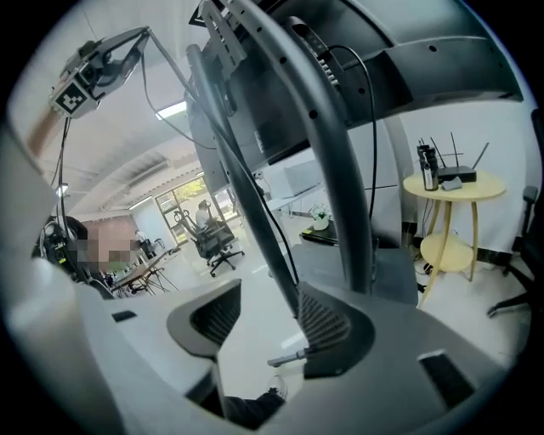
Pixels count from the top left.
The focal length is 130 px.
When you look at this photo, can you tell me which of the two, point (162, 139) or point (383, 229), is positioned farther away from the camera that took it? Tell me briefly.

It's point (162, 139).

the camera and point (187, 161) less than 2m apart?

No.

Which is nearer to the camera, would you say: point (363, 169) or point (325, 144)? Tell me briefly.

Point (325, 144) is in front.

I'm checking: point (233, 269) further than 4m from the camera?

No.

